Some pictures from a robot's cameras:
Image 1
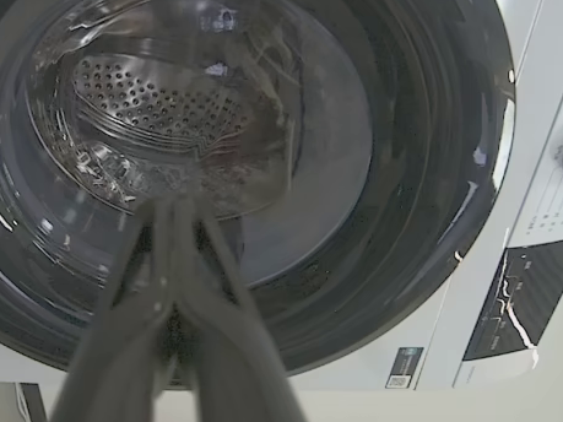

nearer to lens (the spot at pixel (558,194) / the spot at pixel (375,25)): spot at pixel (375,25)
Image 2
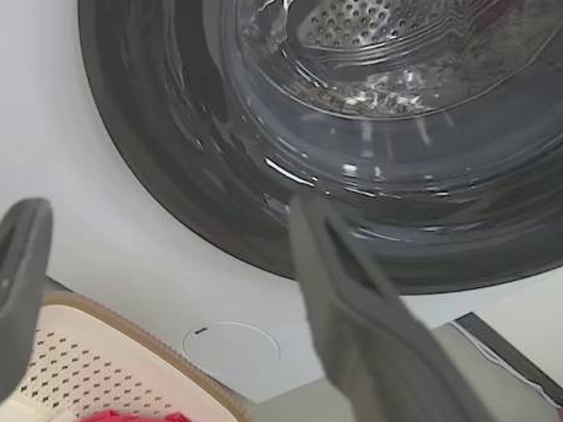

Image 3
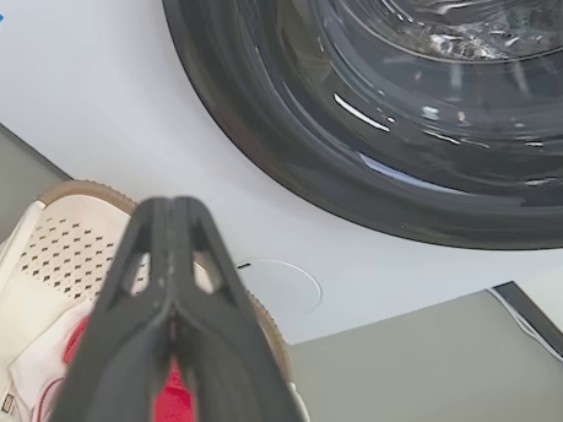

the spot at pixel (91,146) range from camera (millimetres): 584
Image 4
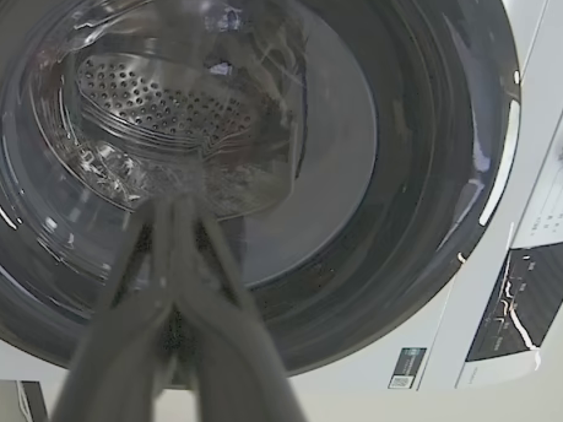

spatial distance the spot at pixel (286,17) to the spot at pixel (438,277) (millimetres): 248
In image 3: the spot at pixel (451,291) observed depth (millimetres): 684
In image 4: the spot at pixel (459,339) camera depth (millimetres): 638
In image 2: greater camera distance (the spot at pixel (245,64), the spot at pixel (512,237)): spot at pixel (512,237)
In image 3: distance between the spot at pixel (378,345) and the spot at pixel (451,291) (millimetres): 356
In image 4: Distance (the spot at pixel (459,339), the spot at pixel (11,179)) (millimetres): 448
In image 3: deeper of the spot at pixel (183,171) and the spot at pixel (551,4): spot at pixel (183,171)
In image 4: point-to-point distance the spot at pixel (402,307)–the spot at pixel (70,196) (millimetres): 300
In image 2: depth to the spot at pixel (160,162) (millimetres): 493
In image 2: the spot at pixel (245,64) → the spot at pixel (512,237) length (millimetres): 269
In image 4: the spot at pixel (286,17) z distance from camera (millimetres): 415
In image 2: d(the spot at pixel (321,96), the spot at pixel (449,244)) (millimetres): 170
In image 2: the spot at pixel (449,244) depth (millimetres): 558
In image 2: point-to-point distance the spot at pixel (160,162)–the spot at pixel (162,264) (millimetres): 164
